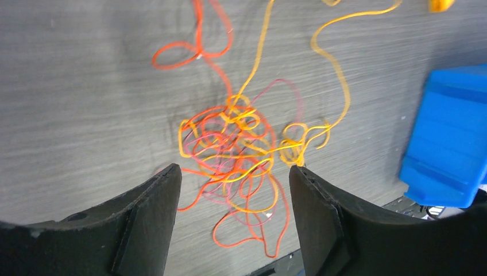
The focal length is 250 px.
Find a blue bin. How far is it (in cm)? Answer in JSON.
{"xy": [443, 169], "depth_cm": 40.1}
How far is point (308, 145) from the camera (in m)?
0.33
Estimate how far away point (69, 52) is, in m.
0.18
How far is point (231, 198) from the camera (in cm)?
30.1
